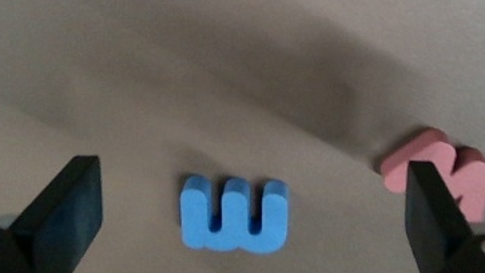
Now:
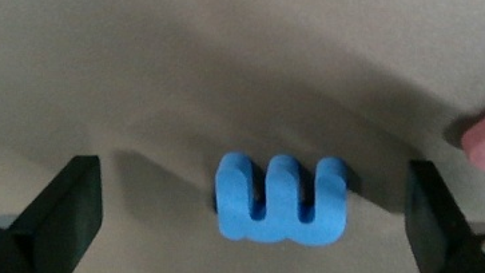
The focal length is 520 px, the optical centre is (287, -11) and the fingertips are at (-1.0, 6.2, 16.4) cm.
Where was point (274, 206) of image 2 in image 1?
[229, 220]
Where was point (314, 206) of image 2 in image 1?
[261, 220]
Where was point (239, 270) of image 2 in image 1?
out of view
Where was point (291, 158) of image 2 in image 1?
[244, 179]
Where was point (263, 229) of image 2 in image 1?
[219, 240]
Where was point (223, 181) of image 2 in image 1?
[187, 198]
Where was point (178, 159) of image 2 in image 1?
[150, 166]
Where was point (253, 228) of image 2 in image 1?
[211, 238]
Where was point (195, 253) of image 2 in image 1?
[162, 258]
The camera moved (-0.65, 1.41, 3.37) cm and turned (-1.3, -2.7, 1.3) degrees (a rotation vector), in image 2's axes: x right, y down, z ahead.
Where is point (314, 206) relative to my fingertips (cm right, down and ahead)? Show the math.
In image 1: (261, 220)
Lens distortion: small
With the camera's turn undone = (261, 220) rotated by (1.3, 2.7, -1.3) degrees = (291, 206)
Shift in x = 291 - 314 = -23 px
Pixels from centre = 291 - 287 = 4 px
Depth = (focal length * move right - pixels from centre * move ahead) / shift = (520 * (-0.65) - 4 * 3.37) / (-23) = (-338 - 13.48) / (-23) = -351.48 / (-23) = 15.3 cm
Right of the camera = (x - centre x) * depth / focal length = (314 - 287) * 15.3 / 520 = 0.8 cm
Down from the camera = (y - centre y) * depth / focal length = (206 - (-11)) * 15.3 / 520 = 6.4 cm
From the fingertips = (right, down, depth) - fingertips = (0.8, 6.4, 15.3) - (-1.0, 6.2, 16.4) = (1.8, 0.2, -1.1) cm
Between the fingers? yes
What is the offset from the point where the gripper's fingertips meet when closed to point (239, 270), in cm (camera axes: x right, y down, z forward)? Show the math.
In image 1: out of view, so can't triangulate
Estimated depth ≈ 16.1 cm
Right of the camera = (x - centre x) * depth / focal length = (239 - 287) * 16.1 / 520 = -1.5 cm
Down from the camera = (y - centre y) * depth / focal length = (270 - (-11)) * 16.1 / 520 = 8.7 cm
From the fingertips = (right, down, depth) - fingertips = (-1.5, 8.7, 16.1) - (-1.0, 6.2, 16.4) = (-0.5, 2.5, -0.3) cm
Between the fingers? no
